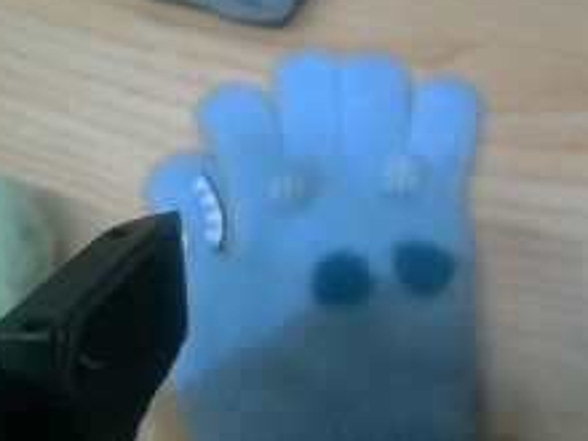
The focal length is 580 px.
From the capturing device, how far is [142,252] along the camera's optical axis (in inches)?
3.26

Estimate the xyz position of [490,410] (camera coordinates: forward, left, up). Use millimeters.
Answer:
(126, -44, -42)

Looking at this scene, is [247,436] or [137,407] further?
[247,436]

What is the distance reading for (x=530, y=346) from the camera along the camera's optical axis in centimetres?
13.0

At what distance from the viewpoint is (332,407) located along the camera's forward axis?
119 mm

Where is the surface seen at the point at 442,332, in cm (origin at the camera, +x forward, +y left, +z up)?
(12.3, -3.2, -2.4)

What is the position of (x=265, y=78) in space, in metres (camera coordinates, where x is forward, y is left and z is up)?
(0.175, 0.008, 0.042)

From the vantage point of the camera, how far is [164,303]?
8.9 cm

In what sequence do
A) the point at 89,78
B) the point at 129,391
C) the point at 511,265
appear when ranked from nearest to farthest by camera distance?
the point at 129,391 < the point at 511,265 < the point at 89,78

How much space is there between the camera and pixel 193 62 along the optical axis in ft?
0.596

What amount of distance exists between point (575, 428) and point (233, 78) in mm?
131

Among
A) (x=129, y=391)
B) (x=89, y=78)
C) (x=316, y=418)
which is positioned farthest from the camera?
(x=89, y=78)

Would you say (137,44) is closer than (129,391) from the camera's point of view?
No

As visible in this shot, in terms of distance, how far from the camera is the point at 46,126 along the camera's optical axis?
177 millimetres

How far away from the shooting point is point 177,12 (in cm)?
19.2

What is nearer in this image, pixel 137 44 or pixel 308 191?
pixel 308 191

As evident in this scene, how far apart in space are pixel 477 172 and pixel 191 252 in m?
0.077

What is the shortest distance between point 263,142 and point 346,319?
53mm

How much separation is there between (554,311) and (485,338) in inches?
0.72

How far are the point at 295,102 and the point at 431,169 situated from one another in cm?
4.3

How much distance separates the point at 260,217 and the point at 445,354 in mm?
54

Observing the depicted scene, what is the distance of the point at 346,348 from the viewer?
0.125 meters

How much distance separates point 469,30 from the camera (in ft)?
0.574
